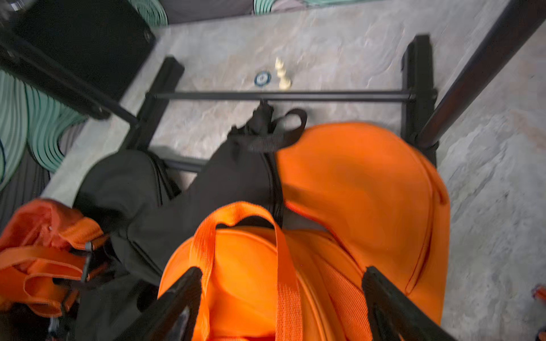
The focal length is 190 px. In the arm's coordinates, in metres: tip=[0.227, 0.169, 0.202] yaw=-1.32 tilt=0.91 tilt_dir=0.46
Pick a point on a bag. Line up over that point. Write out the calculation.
Bag: at (281, 281)
Going straight down, the gripper lands at: (308, 268)
Gap right in the picture ~ -0.020 m
Gap up in the picture ~ -0.009 m
Picture right, in the arm's axes = (cos(yaw), sin(yaw)) = (cos(-1.32), sin(-1.32)) = (0.248, -0.969)
Picture up, in the arm's axes = (-sin(yaw), cos(yaw)) = (0.969, 0.248)
Move = gap right * picture right + gap up * picture up = -0.020 * (0.248, -0.969) + (-0.009) * (0.969, 0.248) = (-0.014, 0.017) m
Goal = tip + move = (0.227, 0.169) + (-0.014, 0.017) = (0.213, 0.186) m
Length of the move = sqrt((-0.014)**2 + 0.017**2) = 0.022 m
Lined up before the move (within 0.02 m)? 0.022 >= 0.02, so no
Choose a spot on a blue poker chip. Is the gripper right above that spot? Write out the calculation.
Blue poker chip: at (262, 78)
Going straight down, the gripper lands at: (308, 268)
Gap right in the picture ~ -0.093 m
Gap up in the picture ~ 0.361 m
Picture right, in the arm's axes = (cos(yaw), sin(yaw)) = (cos(-1.32), sin(-1.32)) = (0.248, -0.969)
Picture up, in the arm's axes = (-sin(yaw), cos(yaw)) = (0.969, 0.248)
Move = gap right * picture right + gap up * picture up = -0.093 * (0.248, -0.969) + 0.361 * (0.969, 0.248) = (0.327, 0.180) m
Goal = tip + move = (0.227, 0.169) + (0.327, 0.180) = (0.554, 0.349) m
Length of the move = sqrt(0.327**2 + 0.180**2) = 0.373 m
Lined up (within 0.02 m)? 0.373 >= 0.02, so no
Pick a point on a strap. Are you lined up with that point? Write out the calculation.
Strap: at (232, 213)
Going straight down, the gripper lands at: (308, 268)
Gap right in the picture ~ -0.081 m
Gap up in the picture ~ 0.052 m
Picture right, in the arm's axes = (cos(yaw), sin(yaw)) = (cos(-1.32), sin(-1.32)) = (0.248, -0.969)
Picture up, in the arm's axes = (-sin(yaw), cos(yaw)) = (0.969, 0.248)
Move = gap right * picture right + gap up * picture up = -0.081 * (0.248, -0.969) + 0.052 * (0.969, 0.248) = (0.030, 0.091) m
Goal = tip + move = (0.227, 0.169) + (0.030, 0.091) = (0.257, 0.260) m
Length of the move = sqrt(0.030**2 + 0.091**2) = 0.096 m
Lined up (within 0.02 m)? 0.096 >= 0.02, so no
